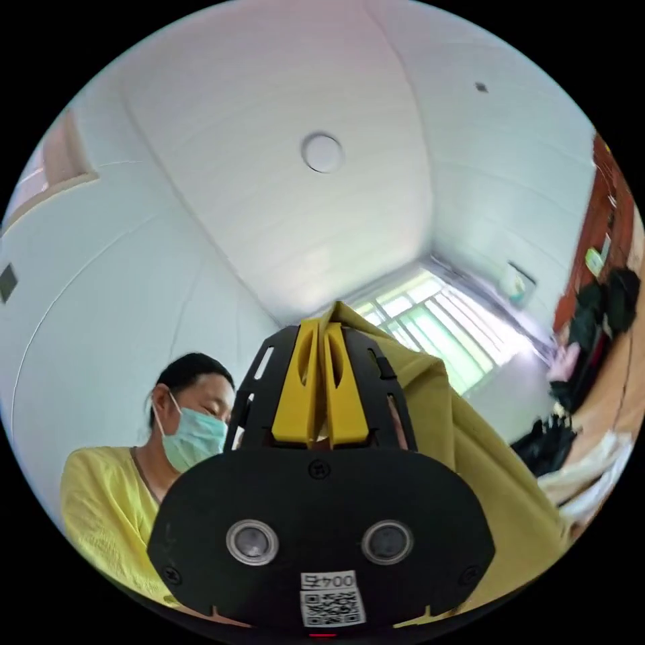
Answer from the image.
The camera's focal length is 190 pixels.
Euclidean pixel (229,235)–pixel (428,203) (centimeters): 298.1
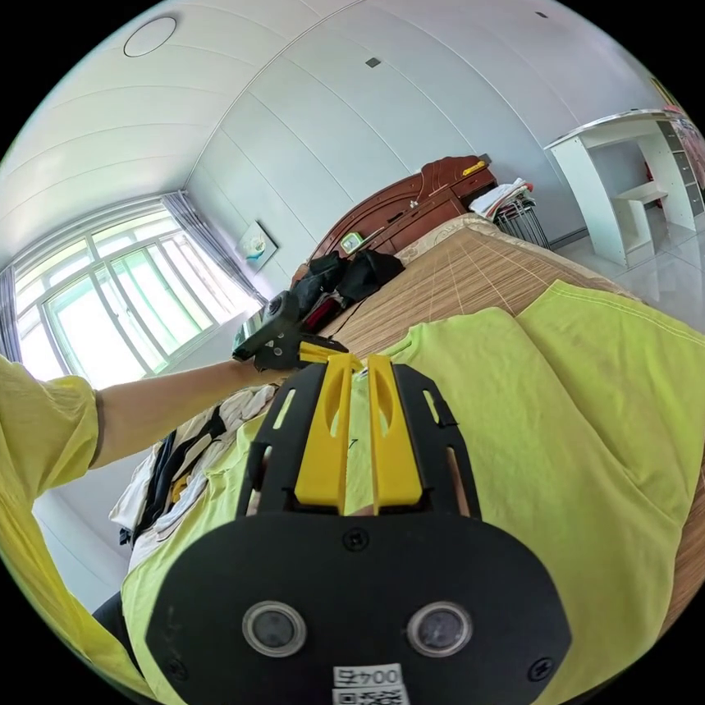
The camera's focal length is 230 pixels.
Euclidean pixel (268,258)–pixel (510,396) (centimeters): 294.5
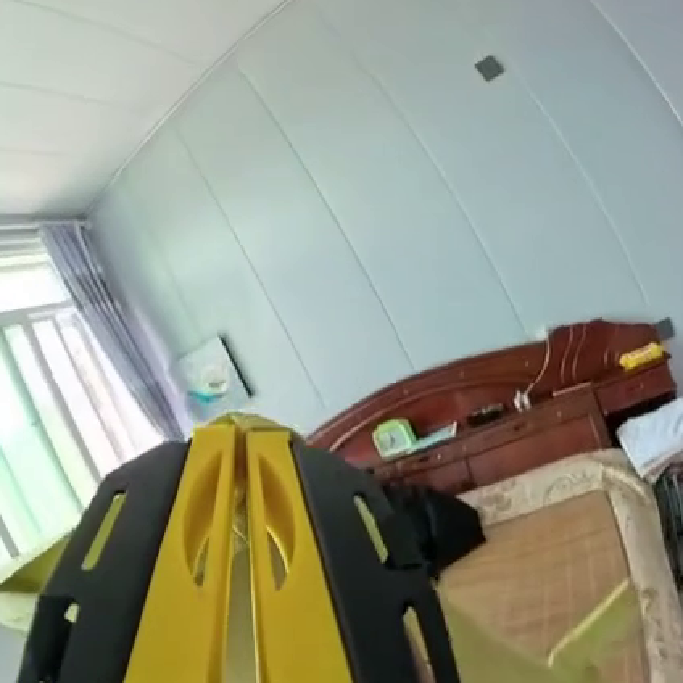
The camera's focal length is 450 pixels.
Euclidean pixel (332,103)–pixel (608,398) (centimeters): 196.0
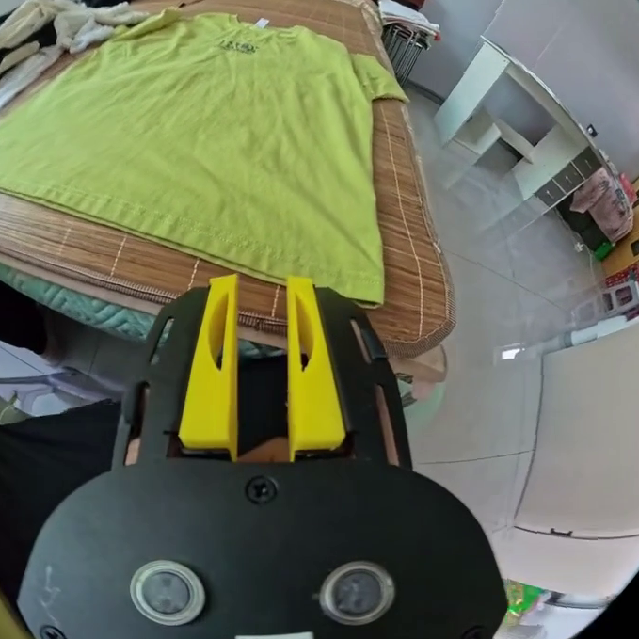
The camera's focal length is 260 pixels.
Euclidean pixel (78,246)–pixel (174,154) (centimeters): 16.8
